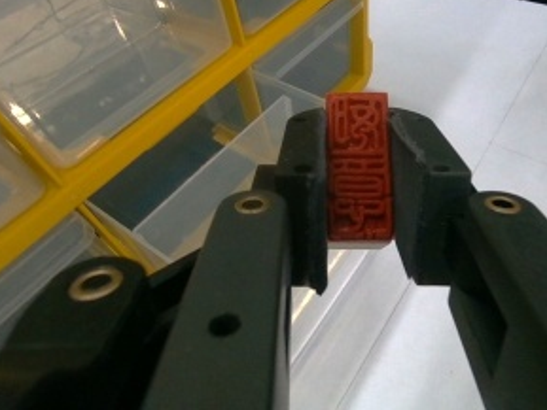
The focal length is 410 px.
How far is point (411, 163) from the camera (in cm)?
9.1
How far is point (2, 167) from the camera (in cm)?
15.7
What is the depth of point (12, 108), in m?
0.15
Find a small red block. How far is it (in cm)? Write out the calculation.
Location: (358, 161)
Endpoints: (358, 93), (360, 240)
Apparent size = √((360 − 358)² + (240 − 93)²) = 147 px
Physical size ≈ 4.0 cm
Depth = focal length × physical size / apparent size = 410 × 4.0 / 147 = 11.2 cm
